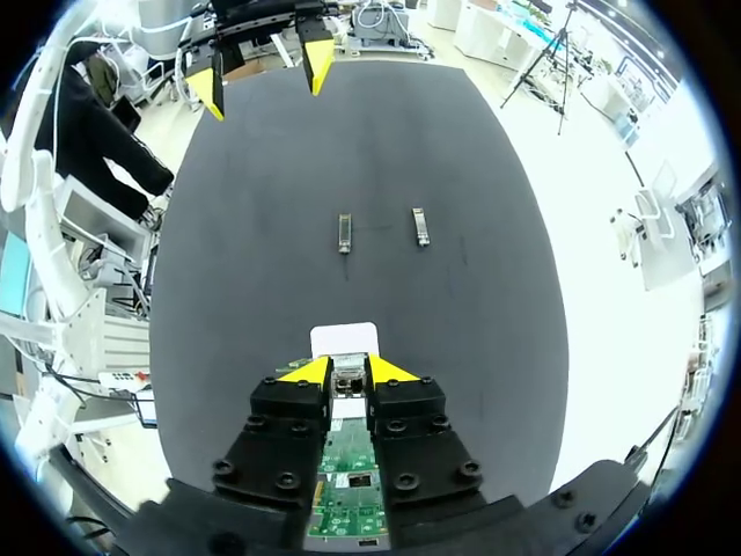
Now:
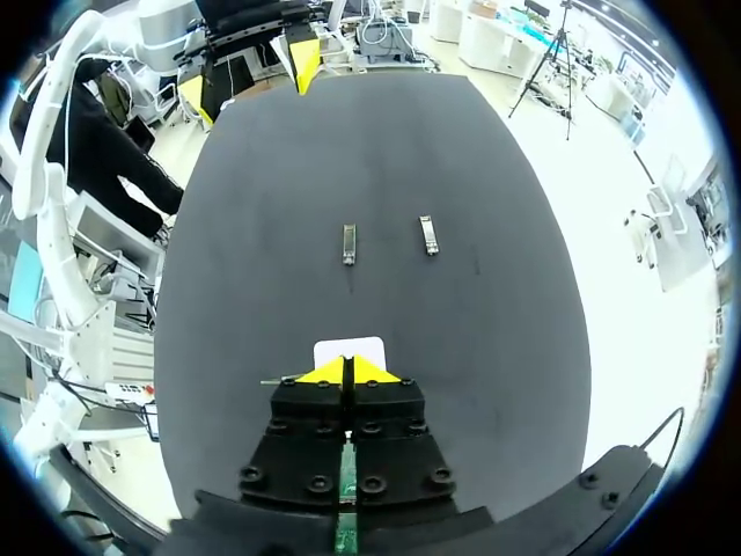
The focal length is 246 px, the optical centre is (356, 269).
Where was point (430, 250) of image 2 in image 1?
[421, 242]
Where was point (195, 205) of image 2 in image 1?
[189, 190]
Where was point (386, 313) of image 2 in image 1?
[379, 300]
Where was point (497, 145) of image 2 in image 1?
[490, 141]
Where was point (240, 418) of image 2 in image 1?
[238, 403]
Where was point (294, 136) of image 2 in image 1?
[290, 121]
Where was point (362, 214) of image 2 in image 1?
[356, 203]
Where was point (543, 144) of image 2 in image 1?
[534, 137]
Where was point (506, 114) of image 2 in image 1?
[498, 104]
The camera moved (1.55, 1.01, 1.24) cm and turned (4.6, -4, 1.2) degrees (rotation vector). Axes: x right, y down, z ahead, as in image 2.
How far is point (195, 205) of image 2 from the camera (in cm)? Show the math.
Match in image 1: (189, 190)
Lens distortion: too large to triangulate
Estimated depth ≈ 37.7 cm
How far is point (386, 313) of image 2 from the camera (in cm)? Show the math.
Match in image 1: (379, 300)
Lens distortion: small
With the camera's turn undone = (379, 300) rotated by (-4.6, 4, -1.2) degrees = (398, 320)
Shift in x = 398 − 386 = 12 px
Pixels from centre = 398 − 356 = 42 px
Depth = (focal length × move right − pixels from centre × move ahead) ÷ shift = (246 × 1.55 − 42 × 1.24) ÷ 12 = (381.3 − 52.08) ÷ 12 = 329.22 ÷ 12 = 27.4 cm
